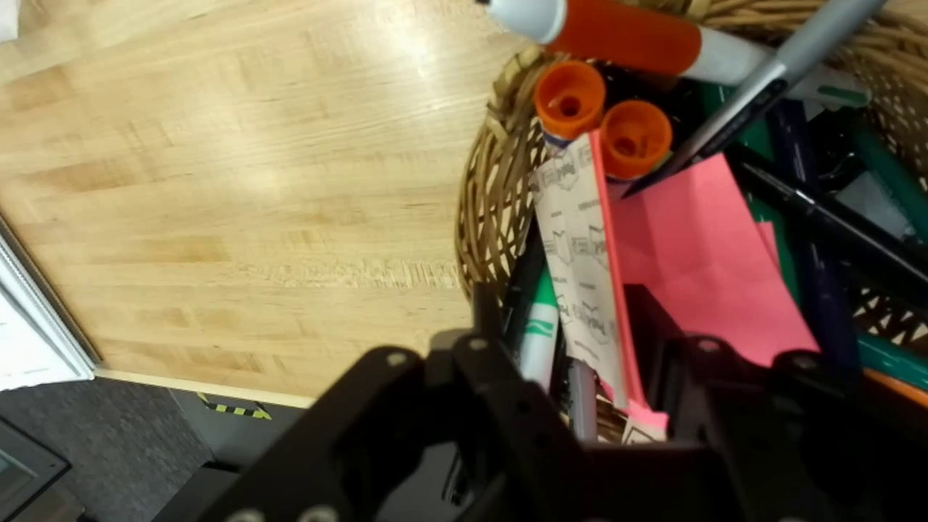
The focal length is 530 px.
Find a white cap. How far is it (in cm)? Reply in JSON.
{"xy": [533, 24], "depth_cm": 11.4}
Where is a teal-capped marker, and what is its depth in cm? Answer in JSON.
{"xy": [536, 350], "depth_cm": 21.2}
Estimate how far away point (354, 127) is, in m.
0.345
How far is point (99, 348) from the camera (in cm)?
67.7
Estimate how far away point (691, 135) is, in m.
0.164
